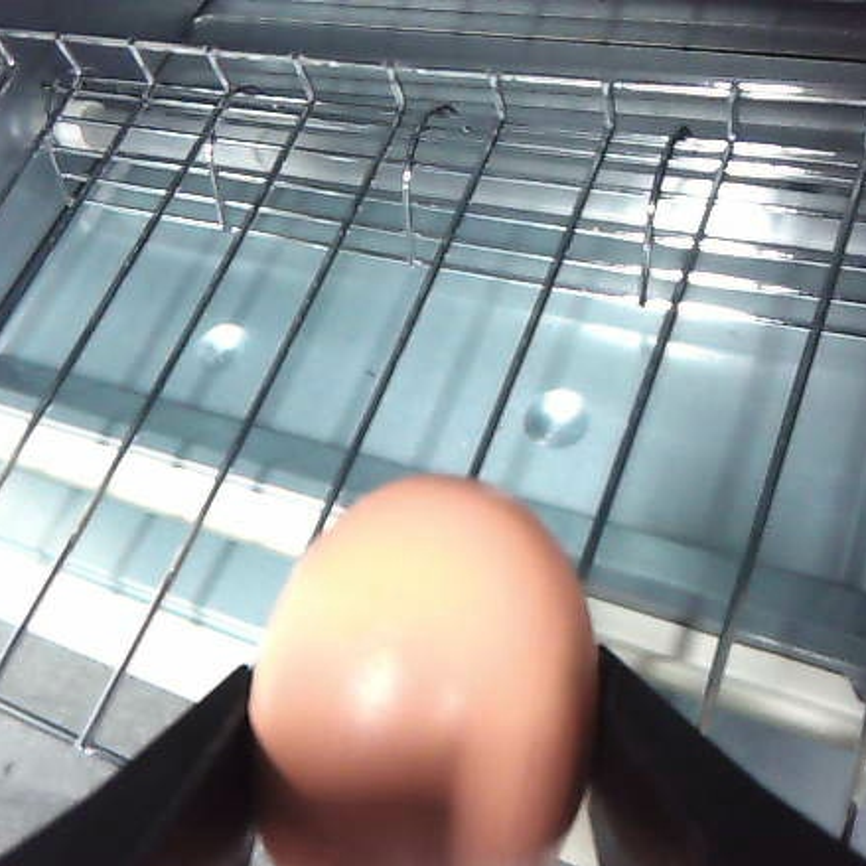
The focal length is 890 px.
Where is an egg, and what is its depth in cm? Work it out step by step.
Location: (423, 701)
Endpoints: (251, 693), (590, 732)
Size in pixels = √((590 - 251)² + (732 - 693)²) = 341 px
Physical size ≈ 3.8 cm
Depth = focal length × physical size / size in pixels = 890 × 3.8 / 341 = 9.9 cm
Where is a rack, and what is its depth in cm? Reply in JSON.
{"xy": [772, 231], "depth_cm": 21.2}
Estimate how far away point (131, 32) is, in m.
0.30
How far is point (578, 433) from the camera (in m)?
0.21
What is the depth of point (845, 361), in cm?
20.3
